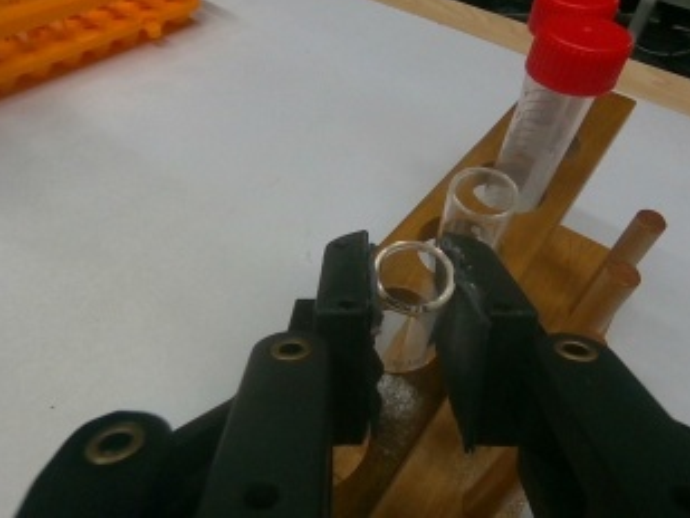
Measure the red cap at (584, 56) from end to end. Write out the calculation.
Actual size ≈ 1.9 cm
Edge pixels: (539, 34), (617, 73)
Apparent size = √((617 - 539)² + (73 - 34)²) = 87 px
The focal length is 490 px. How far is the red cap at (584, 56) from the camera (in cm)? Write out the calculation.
Distance = focal length · actual size / apparent size = 490 · 1.9 / 87 = 10.7 cm
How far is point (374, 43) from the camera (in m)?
0.374
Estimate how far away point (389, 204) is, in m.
0.258
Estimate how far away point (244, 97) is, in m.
0.320
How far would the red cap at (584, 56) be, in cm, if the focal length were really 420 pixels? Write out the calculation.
Distance = focal length · actual size / apparent size = 420 · 1.9 / 87 = 9.2 cm
